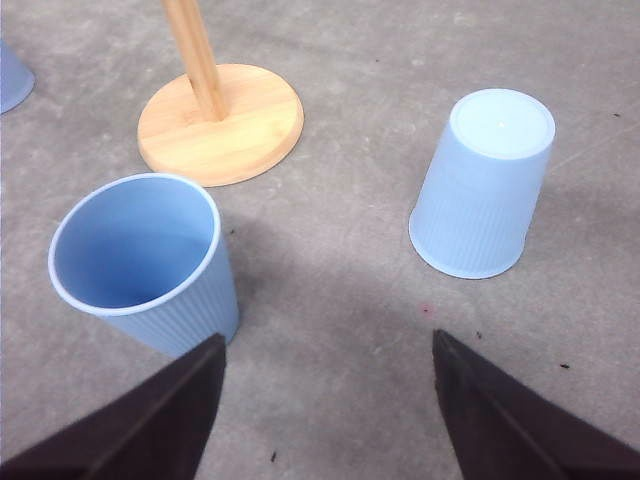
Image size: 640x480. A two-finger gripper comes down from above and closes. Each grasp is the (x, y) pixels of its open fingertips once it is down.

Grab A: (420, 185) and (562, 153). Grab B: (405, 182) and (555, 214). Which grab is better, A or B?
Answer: A

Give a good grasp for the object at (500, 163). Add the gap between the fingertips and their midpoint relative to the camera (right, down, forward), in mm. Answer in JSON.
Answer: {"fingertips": [[418, 152], [561, 189]], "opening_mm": 84, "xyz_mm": [95, -41, 272]}

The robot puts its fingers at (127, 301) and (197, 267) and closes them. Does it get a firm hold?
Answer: No

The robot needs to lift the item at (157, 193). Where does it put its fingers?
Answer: [[75, 312], [225, 214]]

